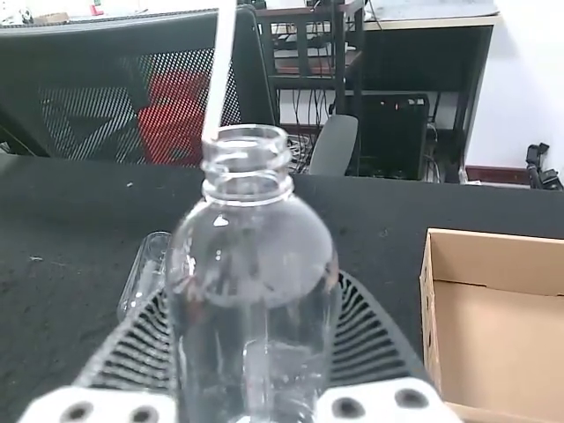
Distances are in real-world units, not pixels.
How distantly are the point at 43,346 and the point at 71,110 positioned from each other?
1.455 ft

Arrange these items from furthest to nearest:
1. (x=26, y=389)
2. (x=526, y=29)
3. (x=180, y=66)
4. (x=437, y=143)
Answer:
1. (x=437, y=143)
2. (x=526, y=29)
3. (x=180, y=66)
4. (x=26, y=389)

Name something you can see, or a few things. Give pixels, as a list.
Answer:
- clear bottle (251, 292)

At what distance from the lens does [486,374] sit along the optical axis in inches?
10.51

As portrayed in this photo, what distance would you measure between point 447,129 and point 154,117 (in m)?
1.43

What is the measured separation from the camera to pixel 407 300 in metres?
0.32

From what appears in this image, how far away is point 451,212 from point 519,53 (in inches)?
47.17

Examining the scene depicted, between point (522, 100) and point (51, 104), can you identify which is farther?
point (522, 100)

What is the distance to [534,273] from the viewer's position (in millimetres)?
309

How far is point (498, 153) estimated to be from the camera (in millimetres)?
1498

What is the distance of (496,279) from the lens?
318 millimetres

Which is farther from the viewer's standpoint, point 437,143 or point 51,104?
point 437,143

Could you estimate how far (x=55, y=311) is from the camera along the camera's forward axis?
0.34m

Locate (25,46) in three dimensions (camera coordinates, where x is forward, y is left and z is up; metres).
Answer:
(0.573, 0.382, 0.240)

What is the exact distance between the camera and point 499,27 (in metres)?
1.31

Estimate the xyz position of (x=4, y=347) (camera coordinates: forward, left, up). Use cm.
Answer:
(31.4, 22.6, -10.8)

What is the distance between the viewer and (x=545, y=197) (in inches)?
15.87

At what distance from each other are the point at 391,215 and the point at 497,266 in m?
0.12
